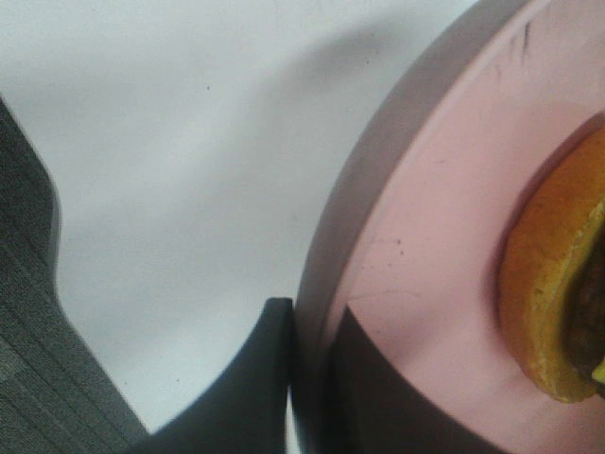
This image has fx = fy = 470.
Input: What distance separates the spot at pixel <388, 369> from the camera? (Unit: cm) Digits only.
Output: 8.3
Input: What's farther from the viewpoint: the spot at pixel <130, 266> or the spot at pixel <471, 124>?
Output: spot at pixel <130, 266>
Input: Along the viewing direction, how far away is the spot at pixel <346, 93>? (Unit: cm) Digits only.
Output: 24.7
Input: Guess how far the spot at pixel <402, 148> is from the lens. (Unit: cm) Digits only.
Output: 7.7
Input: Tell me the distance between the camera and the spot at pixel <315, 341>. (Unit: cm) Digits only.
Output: 9.2
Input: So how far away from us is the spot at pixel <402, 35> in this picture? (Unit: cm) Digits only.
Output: 25.5
